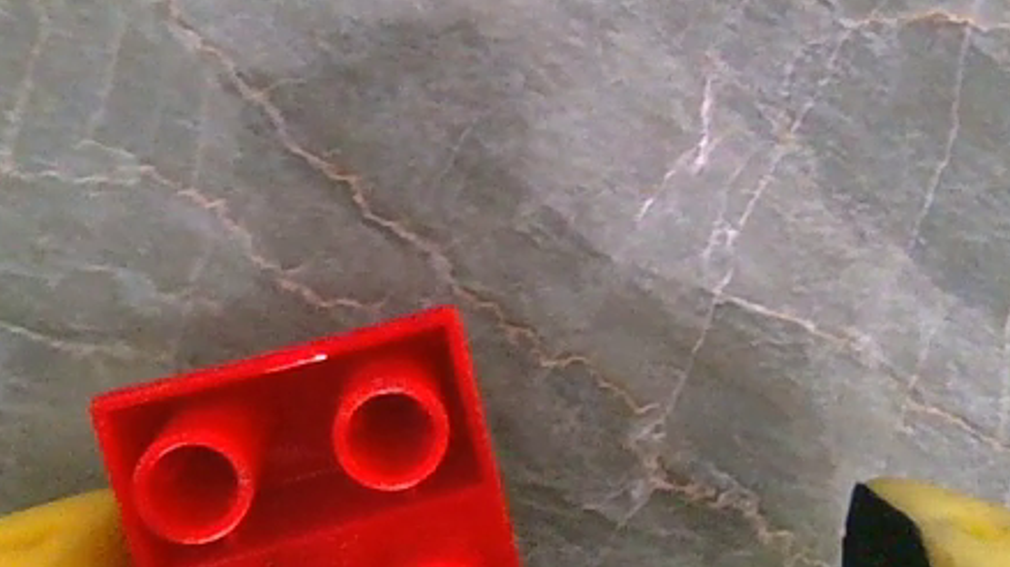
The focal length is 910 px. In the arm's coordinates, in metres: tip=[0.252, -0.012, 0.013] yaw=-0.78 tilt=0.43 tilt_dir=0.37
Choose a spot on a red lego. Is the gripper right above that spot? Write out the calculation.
Red lego: at (326, 563)
Where the gripper would land: (509, 531)
Gap right in the image ≈ -0.018 m
Gap up in the image ≈ 0.006 m (as if seen from straight overhead; perspective puts the point's pixel below the landing spot)
Image right, in the arm's axes = (cos(yaw), sin(yaw)) = (cos(-0.78), sin(-0.78)) = (0.711, -0.703)
Image up, in the arm's axes = (-sin(yaw), cos(yaw)) = (0.703, 0.711)
Move = gap right × image right + gap up × image up = -0.018 × (0.711, -0.703) + 0.006 × (0.703, 0.711) = (-0.009, 0.017) m
Goal = tip + move = (0.252, -0.012) + (-0.009, 0.017) = (0.243, 0.005) m
Length of the move = √((-0.009)² + 0.017²) = 0.019 m
Lined up (within 0.02 m)? 0.019 < 0.02, so yes
